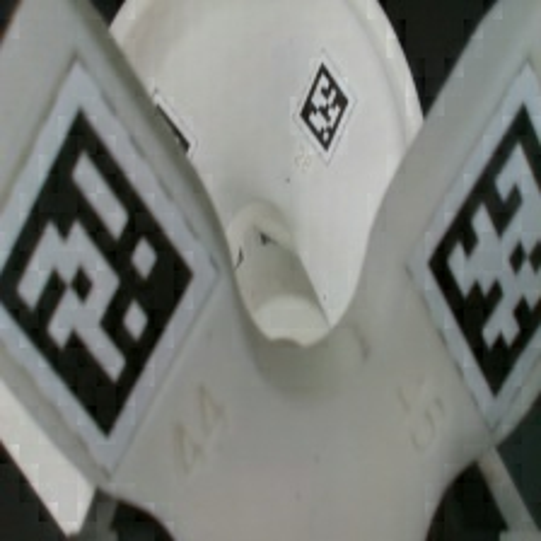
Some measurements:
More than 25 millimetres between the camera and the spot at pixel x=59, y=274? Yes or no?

yes

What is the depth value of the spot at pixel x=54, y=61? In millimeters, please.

49 millimetres

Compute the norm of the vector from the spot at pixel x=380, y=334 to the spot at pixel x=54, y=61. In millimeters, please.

53 millimetres

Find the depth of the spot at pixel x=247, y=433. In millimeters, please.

64 millimetres

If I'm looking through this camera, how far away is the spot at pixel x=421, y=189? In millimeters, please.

62 millimetres

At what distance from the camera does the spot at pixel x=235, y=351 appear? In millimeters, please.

61 millimetres

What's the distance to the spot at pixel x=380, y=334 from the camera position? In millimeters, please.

64 millimetres

